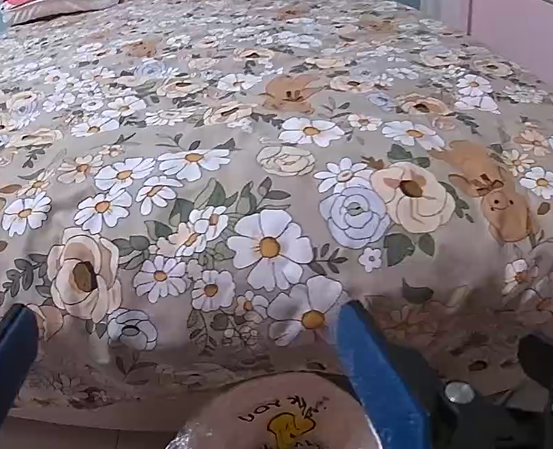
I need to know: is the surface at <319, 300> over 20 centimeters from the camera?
yep
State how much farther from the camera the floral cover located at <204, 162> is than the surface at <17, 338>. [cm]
35.8
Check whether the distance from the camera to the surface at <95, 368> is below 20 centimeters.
nope
